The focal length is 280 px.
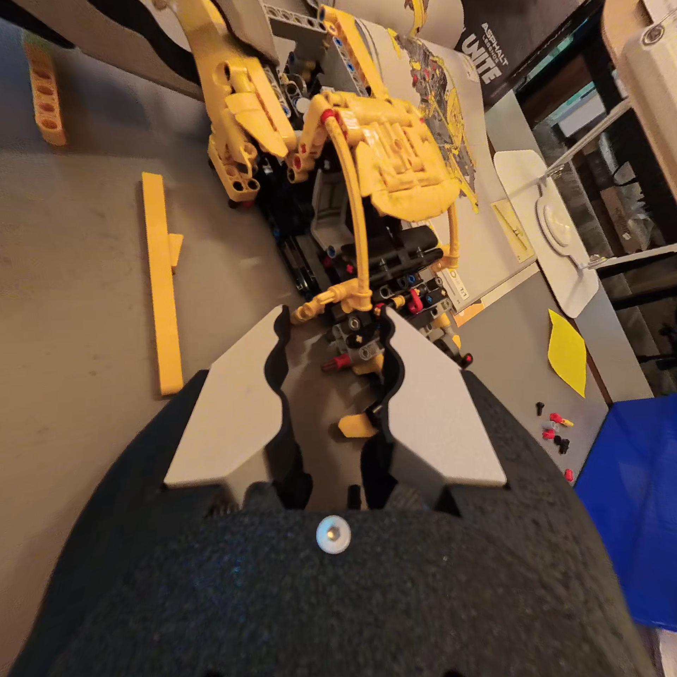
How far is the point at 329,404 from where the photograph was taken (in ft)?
0.52

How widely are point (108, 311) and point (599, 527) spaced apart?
0.35 metres

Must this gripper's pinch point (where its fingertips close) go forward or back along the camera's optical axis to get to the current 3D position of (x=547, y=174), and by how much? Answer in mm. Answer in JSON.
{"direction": "forward", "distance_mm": 232}

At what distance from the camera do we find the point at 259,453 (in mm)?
67

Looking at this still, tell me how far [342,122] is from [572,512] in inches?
5.64

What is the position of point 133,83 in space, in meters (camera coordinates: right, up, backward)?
(-0.104, 0.129, -0.144)

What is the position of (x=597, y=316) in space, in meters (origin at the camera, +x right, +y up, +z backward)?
(0.367, 0.031, -0.401)

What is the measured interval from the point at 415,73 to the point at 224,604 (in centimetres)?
33.6

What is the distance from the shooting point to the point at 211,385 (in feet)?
0.28

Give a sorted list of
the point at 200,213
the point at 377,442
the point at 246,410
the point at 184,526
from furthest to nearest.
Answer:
1. the point at 377,442
2. the point at 200,213
3. the point at 246,410
4. the point at 184,526

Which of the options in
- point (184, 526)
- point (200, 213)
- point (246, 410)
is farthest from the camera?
point (200, 213)

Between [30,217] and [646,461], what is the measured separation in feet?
1.46

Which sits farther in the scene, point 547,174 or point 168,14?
point 547,174

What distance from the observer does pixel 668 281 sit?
229.8cm

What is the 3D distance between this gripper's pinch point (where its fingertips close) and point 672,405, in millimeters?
393

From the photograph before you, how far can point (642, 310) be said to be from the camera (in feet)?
8.31

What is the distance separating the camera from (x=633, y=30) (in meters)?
0.23

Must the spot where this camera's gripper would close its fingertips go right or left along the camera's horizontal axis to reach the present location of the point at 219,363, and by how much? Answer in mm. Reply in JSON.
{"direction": "left", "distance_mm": 39}

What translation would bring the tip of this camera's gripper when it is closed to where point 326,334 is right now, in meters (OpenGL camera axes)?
(-0.006, -0.013, -0.012)

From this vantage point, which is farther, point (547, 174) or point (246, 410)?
point (547, 174)

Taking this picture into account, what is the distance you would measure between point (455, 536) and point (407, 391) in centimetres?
4.0

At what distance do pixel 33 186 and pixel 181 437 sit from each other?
127mm

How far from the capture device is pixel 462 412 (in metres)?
0.08

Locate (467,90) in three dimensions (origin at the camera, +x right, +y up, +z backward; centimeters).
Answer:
(13.4, 25.8, -29.6)

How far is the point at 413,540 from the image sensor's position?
1.92 inches

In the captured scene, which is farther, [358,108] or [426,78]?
[426,78]

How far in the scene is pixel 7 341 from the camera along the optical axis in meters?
0.10
